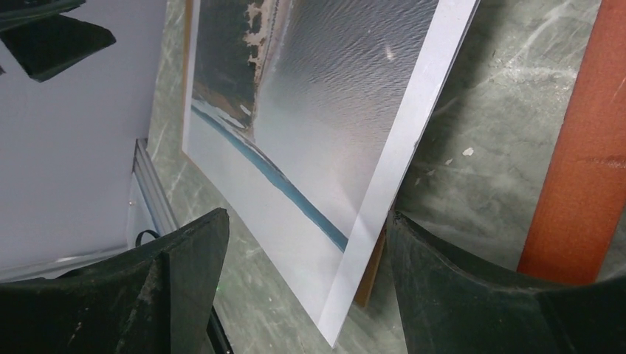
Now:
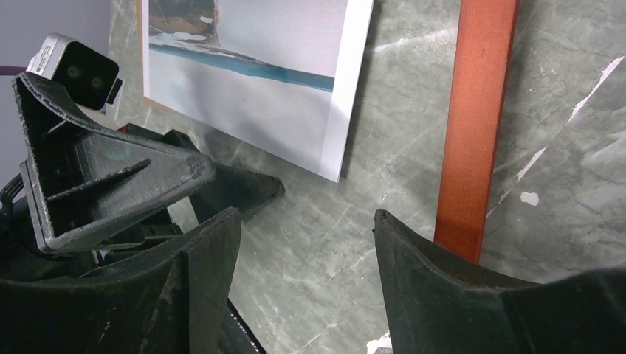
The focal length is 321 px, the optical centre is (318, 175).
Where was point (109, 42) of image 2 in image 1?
[156, 82]
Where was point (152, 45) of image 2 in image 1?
[194, 107]
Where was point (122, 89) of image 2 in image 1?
[163, 130]
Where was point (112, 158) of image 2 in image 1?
hidden
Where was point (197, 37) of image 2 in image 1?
[235, 122]
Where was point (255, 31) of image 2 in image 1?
[287, 146]
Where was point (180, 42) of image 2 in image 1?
[220, 118]
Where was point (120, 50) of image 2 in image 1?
[165, 95]
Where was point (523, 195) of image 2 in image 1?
out of view
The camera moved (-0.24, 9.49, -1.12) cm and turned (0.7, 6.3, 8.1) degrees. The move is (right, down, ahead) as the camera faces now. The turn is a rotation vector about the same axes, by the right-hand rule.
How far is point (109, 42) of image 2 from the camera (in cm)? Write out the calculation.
In image 1: (156, 82)
Lens distortion: small
Corrected for the turn = (156, 82) rotated by (-0.7, -6.3, -8.1) degrees = (97, 108)
Parallax in y = 108 - 42 = 66 px
Pixels from centre = 108 - 175 = -67 px
Depth = (focal length × move down - pixels from centre × move ahead) / parallax = (321 × 9.49 - (-67) × (-1.12)) / 66 = (3046.29 - 75.04) / 66 = 2971.25 / 66 = 45.0 cm
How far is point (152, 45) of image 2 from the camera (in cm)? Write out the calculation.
In image 1: (194, 107)
Lens distortion: small
Corrected for the turn = (194, 107) rotated by (-0.7, -6.3, -8.1) degrees = (143, 129)
Parallax in y = 129 - 45 = 84 px
Pixels from centre = 129 - 175 = -46 px
Depth = (focal length × move down - pixels from centre × move ahead) / parallax = (321 × 9.49 - (-46) × (-1.12)) / 84 = (3046.29 - 51.52) / 84 = 2994.77 / 84 = 35.7 cm
